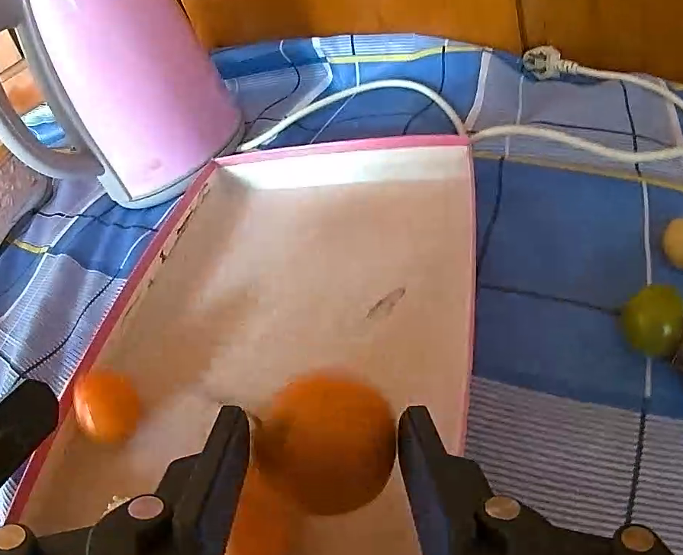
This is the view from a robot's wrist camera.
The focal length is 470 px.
What distance is the surface at (204,195) from the camera at?

Approximately 32.5 cm.

What's the camera's distance to the surface at (575,411)?

Around 17.6 cm.

How far off is the surface at (601,295) from whoever took this picture?

20.9 cm or so.

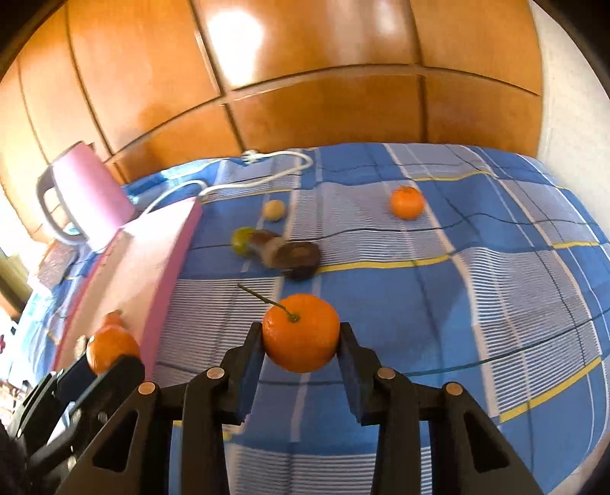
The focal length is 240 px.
What distance is the surface at (240,88) from the camera at?

Approximately 35.4 cm.

What's the camera's distance to the surface at (121,199)?

Around 37.9 cm.

How far off is the surface at (347,188) from whoever took this picture?

30.5 cm or so.

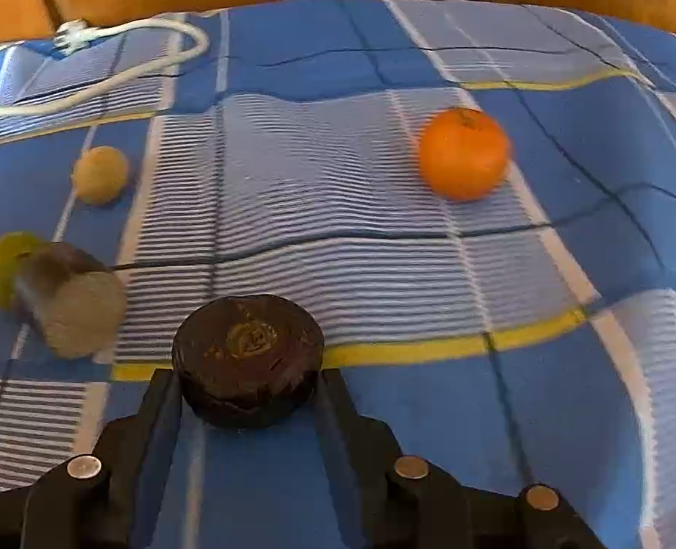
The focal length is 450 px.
What distance is the surface at (455,523) from the camera at?

Approximately 6.8 cm.

What's the camera's distance to the surface at (452,37)?

Around 28.0 cm.

How far off is the surface at (317,98) from whoever took this picture?

23.1 cm or so.

